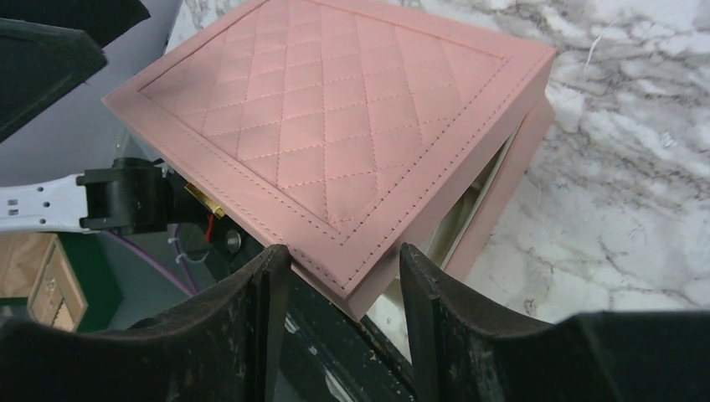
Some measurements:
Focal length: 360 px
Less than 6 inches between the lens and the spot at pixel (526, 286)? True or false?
False.
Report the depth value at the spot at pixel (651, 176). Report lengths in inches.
9.7 inches.
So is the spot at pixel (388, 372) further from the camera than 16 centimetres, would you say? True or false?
True.
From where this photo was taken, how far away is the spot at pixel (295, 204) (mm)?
159 millimetres.
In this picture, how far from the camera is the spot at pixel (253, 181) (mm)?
171 millimetres.
